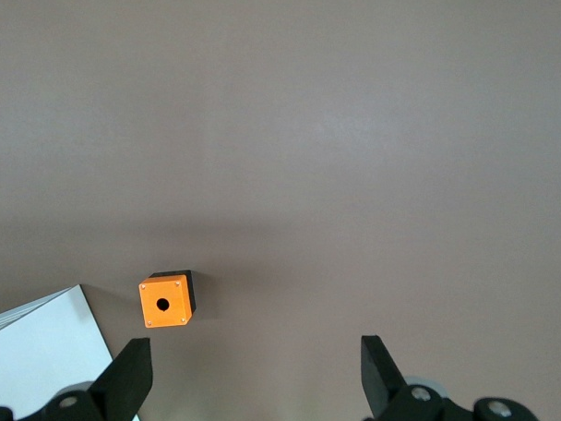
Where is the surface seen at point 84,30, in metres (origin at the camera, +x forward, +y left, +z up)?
(0.603, 0.334, 0.306)

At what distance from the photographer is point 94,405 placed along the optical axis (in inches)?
4.10

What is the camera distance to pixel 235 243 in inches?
25.38

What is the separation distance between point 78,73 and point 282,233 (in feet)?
1.48

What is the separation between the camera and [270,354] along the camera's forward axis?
2.202 ft

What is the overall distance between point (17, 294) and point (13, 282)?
0.02 m

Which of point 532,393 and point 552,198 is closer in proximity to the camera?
point 552,198

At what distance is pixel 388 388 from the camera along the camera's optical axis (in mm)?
113

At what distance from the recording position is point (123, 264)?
656mm

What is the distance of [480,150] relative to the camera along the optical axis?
609mm

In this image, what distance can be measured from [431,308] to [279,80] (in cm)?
48.9

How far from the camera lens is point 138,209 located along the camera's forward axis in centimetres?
64.2

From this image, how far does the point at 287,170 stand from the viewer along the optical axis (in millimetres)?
624

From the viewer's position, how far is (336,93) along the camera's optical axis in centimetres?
60.4

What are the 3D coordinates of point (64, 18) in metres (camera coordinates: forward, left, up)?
(0.602, 0.368, 0.326)

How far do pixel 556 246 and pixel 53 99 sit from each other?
0.92 m

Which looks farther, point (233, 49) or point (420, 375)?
point (420, 375)

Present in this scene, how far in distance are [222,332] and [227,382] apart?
0.10m

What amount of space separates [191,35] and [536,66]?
0.58 meters

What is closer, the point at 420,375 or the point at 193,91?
the point at 193,91

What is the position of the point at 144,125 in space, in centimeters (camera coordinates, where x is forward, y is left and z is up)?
(62.2, 23.8, 14.9)
